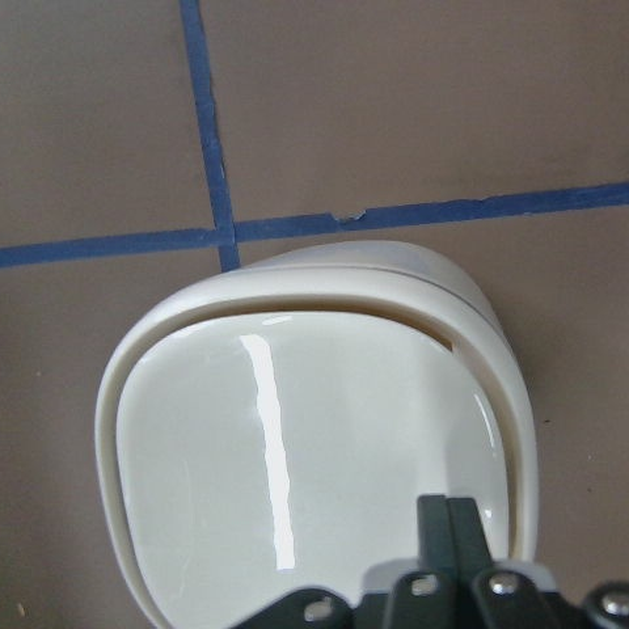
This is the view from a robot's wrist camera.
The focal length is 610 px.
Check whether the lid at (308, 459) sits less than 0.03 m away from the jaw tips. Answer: No
